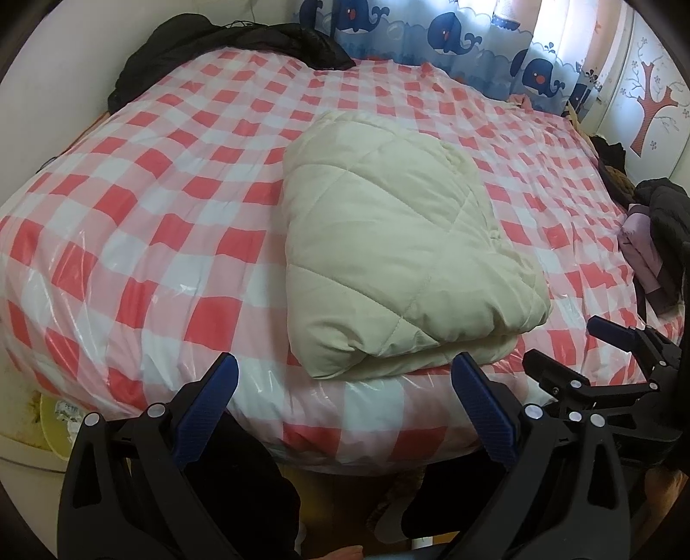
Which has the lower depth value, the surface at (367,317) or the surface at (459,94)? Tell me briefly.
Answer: Closer: the surface at (367,317)
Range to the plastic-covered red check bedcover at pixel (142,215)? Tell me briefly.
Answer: Maybe 281 millimetres.
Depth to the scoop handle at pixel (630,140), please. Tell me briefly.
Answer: This photo doesn't show any scoop handle.
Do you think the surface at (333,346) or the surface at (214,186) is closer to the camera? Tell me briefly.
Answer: It's the surface at (333,346).
